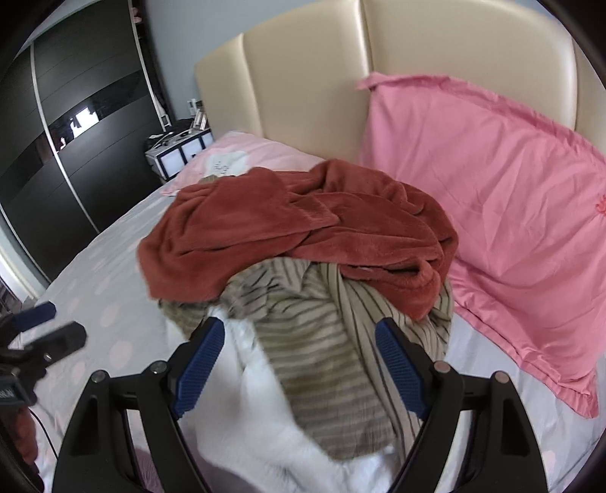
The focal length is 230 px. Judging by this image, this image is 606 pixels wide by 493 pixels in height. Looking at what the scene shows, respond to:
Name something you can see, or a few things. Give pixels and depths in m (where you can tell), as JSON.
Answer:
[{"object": "dark wardrobe", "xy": [75, 152]}, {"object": "striped shirt", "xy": [314, 341], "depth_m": 0.207}, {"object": "pink pillow", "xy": [492, 190], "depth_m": 0.247}]

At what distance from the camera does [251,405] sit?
20.7 cm

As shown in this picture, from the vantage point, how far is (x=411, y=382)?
0.240ft

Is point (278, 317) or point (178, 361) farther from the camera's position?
point (278, 317)

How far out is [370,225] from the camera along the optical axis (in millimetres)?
308

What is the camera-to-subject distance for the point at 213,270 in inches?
9.44

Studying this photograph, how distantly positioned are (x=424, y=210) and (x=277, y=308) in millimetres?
249

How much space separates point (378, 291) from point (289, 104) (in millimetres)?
638

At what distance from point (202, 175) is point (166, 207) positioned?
19.8cm

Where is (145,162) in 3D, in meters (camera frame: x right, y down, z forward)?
(-1.264, -0.779, 1.480)

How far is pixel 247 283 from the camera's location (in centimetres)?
22.6

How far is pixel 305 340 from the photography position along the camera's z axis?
0.21m

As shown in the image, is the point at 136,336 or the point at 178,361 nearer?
the point at 178,361

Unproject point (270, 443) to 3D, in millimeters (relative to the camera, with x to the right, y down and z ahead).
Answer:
(-29, 180, 173)

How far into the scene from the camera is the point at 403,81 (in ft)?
1.05

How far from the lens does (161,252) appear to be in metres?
0.27

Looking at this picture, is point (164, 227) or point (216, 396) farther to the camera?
point (164, 227)

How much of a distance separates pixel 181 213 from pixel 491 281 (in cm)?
48.5
